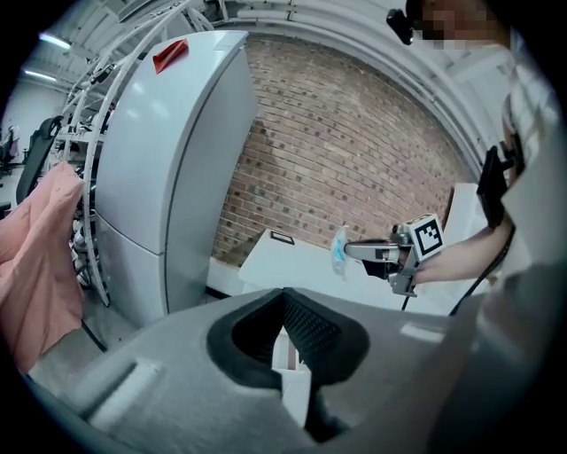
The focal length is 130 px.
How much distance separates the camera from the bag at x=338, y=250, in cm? 26.1
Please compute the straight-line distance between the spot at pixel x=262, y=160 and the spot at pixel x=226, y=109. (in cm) 45.1
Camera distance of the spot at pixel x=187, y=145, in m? 0.337
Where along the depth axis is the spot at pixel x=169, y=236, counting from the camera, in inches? 16.0
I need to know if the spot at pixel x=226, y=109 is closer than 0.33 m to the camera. no
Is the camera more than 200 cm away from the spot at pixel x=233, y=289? no
